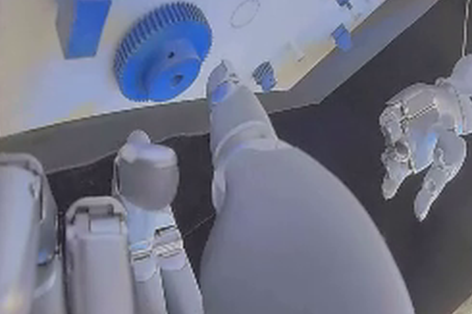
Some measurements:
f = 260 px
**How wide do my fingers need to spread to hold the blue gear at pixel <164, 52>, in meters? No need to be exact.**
Maybe 0.06 m.

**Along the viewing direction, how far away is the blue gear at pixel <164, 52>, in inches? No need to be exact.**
I'd say 5 in.

